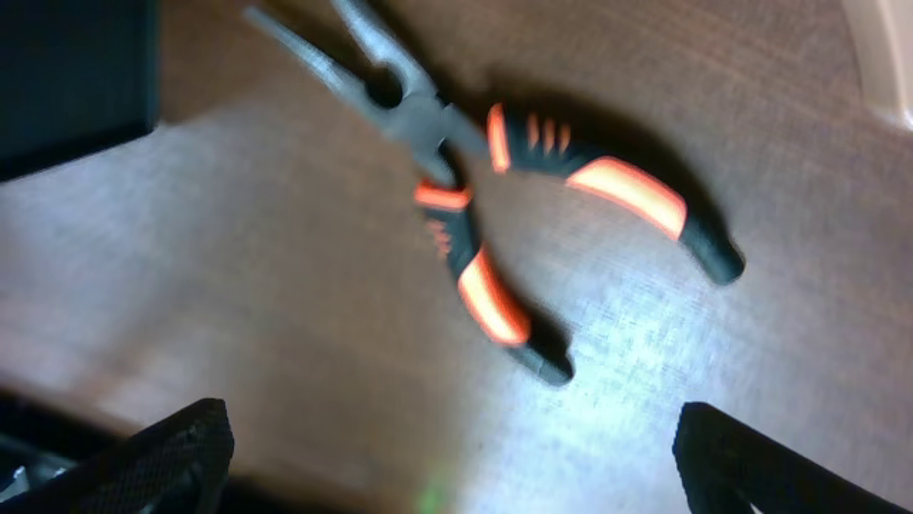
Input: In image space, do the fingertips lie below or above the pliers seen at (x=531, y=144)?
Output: Below.
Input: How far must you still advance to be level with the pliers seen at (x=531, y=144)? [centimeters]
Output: 6.1cm.
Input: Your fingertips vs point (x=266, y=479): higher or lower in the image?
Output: Higher.
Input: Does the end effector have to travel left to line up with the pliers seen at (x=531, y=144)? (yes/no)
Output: No.
